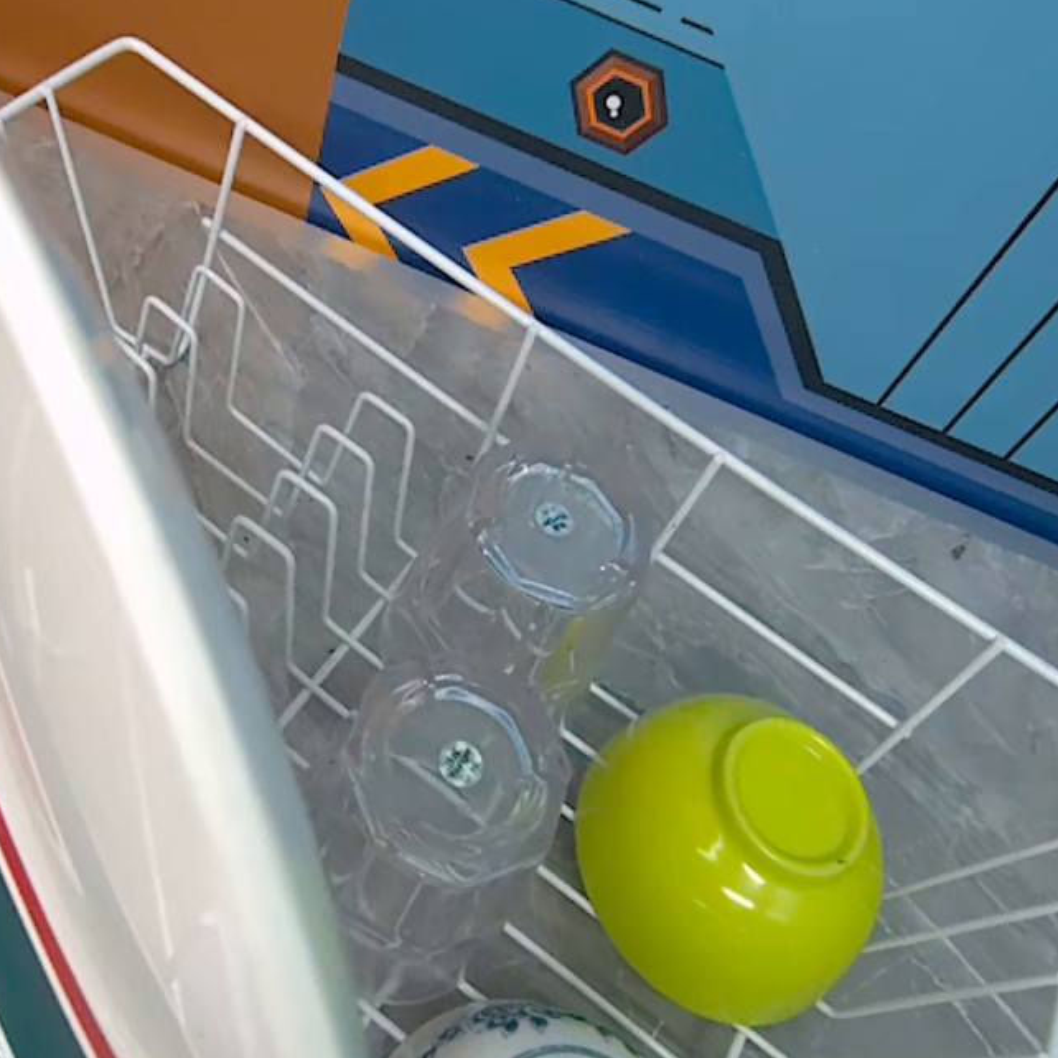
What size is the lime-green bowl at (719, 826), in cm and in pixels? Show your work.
Physical span ≈ 9.8 cm
Opposite edges: (626, 959), (837, 748)
Span in the image = √((837 − 626)² + (959 − 748)²) = 298 px
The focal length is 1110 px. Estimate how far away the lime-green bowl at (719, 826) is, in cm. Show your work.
Depth = focal length × physical span ÷ span in the image = 1110 × 9.8 ÷ 298 = 36.5 cm
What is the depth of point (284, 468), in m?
0.500
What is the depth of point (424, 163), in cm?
57.3
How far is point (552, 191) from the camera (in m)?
0.562
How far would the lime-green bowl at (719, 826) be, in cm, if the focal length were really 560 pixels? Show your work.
Depth = focal length × physical span ÷ span in the image = 560 × 9.8 ÷ 298 = 18.4 cm
